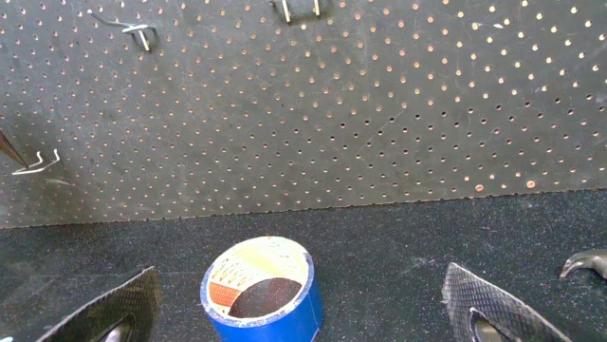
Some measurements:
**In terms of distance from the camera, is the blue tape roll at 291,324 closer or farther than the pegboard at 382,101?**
Closer

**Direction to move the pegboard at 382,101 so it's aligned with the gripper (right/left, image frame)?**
Left

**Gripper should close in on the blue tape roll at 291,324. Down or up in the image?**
Down

